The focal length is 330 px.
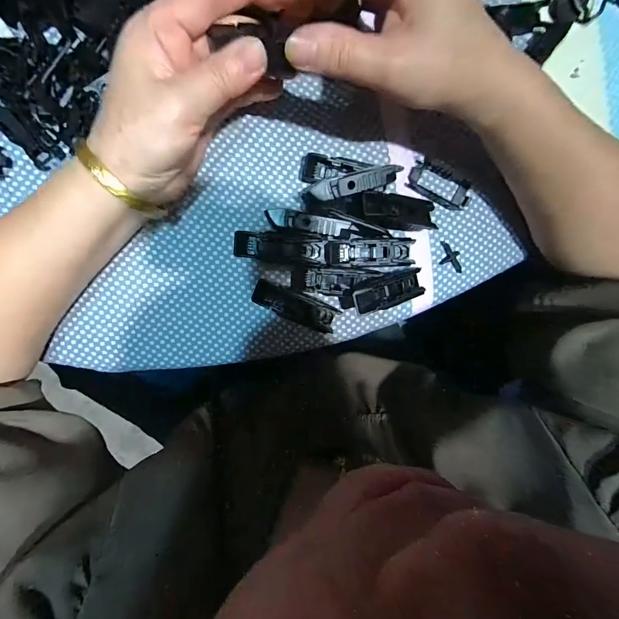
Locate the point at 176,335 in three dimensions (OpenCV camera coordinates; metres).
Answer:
(-0.103, 0.020, 0.256)

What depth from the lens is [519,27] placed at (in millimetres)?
250

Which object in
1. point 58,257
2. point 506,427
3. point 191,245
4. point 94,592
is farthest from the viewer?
point 191,245

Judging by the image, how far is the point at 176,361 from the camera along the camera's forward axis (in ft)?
0.848

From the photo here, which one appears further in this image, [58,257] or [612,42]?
[612,42]

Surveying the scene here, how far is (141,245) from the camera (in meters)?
0.242

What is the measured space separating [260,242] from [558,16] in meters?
0.276

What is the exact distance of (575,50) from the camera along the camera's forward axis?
10.19 inches

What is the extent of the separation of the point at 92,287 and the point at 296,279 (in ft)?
0.490

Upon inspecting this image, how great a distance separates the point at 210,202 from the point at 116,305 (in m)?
0.105

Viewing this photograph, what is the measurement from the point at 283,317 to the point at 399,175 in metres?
0.141

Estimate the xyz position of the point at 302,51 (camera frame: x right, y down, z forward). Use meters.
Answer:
(-0.003, -0.123, 0.157)

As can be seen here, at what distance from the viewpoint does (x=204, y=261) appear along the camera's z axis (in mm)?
249

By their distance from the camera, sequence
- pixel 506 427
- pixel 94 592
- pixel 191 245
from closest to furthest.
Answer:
1. pixel 94 592
2. pixel 506 427
3. pixel 191 245

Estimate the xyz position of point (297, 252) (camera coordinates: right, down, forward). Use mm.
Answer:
(-9, -43, 250)

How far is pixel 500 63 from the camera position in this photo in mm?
163

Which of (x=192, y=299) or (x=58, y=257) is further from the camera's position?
(x=192, y=299)

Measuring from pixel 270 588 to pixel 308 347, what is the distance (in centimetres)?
15.4

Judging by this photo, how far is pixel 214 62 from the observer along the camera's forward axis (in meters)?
0.165

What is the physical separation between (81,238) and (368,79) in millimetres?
175

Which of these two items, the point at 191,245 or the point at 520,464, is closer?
the point at 520,464

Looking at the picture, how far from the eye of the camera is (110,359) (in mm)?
254

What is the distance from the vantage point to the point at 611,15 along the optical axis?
0.255 metres
